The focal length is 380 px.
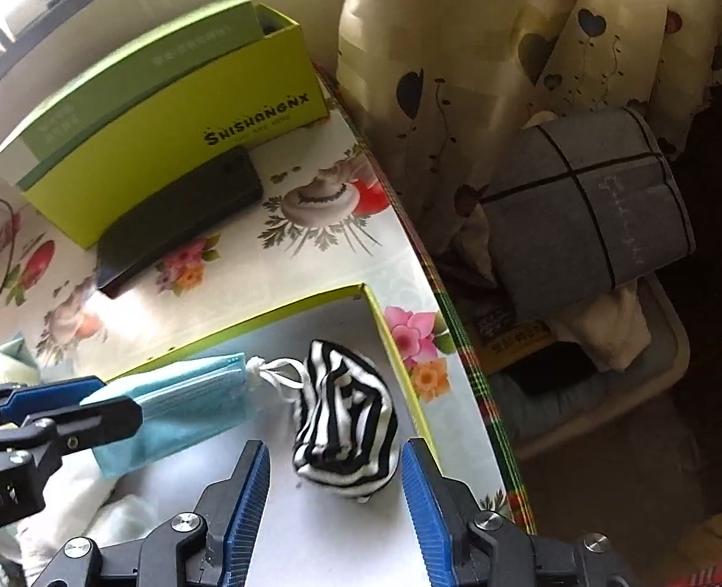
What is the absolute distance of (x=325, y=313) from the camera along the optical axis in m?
0.186

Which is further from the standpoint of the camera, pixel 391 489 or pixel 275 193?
pixel 275 193

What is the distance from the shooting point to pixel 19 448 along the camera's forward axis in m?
0.074

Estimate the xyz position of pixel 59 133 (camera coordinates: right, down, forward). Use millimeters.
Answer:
(-229, -140, 205)

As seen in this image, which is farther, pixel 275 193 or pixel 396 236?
pixel 275 193

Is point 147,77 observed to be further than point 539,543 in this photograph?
Yes

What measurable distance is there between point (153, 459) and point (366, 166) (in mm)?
232

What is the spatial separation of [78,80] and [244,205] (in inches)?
7.77

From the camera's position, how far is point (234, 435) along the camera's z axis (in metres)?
0.183

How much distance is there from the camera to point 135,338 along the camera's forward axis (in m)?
0.233

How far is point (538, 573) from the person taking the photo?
0.188 feet

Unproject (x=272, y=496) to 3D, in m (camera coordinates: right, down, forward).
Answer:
(-0.044, 0.101, 0.164)

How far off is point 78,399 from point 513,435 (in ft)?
1.581

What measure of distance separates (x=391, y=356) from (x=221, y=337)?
8.6 cm

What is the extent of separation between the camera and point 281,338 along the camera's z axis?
185 mm

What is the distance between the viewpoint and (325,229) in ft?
0.808

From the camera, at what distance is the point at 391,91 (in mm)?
281

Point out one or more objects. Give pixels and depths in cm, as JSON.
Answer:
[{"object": "blue face mask", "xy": [188, 408], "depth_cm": 15.6}, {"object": "rolled black-and-white striped sock", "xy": [343, 426], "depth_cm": 14.7}, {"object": "shallow yellow-rimmed box", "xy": [333, 556], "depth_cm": 14.5}, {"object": "grey bag", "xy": [584, 219], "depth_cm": 40.1}]
